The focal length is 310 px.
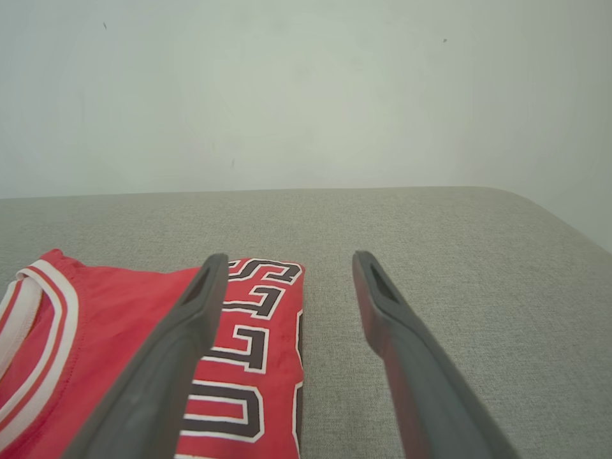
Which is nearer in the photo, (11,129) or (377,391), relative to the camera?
(377,391)

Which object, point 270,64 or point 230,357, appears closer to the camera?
point 230,357

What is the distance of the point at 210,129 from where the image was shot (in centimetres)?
60.9

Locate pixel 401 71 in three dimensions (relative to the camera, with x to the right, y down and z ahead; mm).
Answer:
(167, -274, 566)

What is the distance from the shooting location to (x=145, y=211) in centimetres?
39.7

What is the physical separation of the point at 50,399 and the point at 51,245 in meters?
0.22

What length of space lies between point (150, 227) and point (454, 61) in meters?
0.56

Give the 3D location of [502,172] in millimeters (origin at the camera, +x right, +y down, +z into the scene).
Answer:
(396, -115, 640)

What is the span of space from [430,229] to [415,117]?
0.33 m

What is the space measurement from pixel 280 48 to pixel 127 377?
596mm

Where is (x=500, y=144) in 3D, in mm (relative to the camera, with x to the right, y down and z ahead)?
(376, -164, 617)

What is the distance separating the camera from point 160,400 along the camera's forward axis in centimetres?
6.0

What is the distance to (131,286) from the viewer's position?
220mm

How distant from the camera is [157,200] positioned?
0.43 m

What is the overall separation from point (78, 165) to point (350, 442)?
2.370ft

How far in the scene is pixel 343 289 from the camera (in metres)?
0.26

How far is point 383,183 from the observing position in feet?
2.14

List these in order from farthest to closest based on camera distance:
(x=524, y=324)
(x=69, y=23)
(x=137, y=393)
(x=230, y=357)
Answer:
(x=69, y=23), (x=524, y=324), (x=230, y=357), (x=137, y=393)

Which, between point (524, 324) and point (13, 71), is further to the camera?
point (13, 71)

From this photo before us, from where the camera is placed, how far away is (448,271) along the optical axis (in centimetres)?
27.7

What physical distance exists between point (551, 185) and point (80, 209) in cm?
84.1

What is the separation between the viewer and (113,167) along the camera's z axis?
636mm

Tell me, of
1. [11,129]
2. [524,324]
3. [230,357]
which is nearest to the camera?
[230,357]
